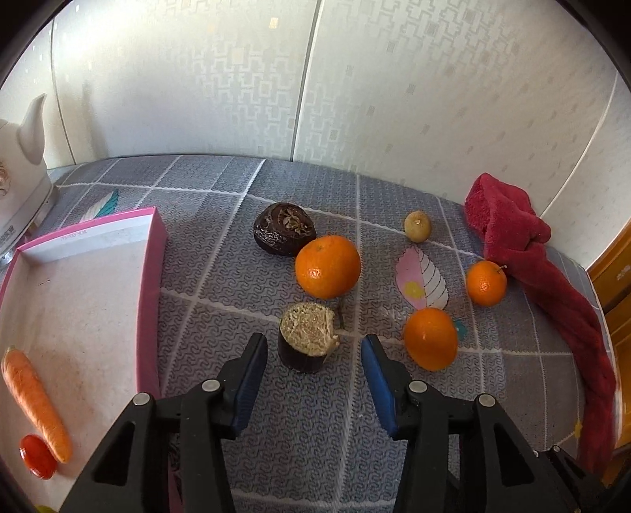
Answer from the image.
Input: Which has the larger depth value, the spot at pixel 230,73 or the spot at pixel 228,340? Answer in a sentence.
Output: When the spot at pixel 230,73 and the spot at pixel 228,340 are compared by camera distance, the farther is the spot at pixel 230,73.
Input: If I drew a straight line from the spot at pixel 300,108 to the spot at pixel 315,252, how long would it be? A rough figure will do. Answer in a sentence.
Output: Between the spot at pixel 300,108 and the spot at pixel 315,252, the distance is 0.17 m.
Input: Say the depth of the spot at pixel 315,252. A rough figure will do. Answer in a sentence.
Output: In camera coordinates, the spot at pixel 315,252 has a depth of 0.14 m.
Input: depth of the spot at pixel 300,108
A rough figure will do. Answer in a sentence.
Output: The estimated depth of the spot at pixel 300,108 from the camera is 0.20 m.
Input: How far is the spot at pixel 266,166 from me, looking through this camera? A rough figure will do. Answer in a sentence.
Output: The z-distance from the camera to the spot at pixel 266,166 is 0.23 m.
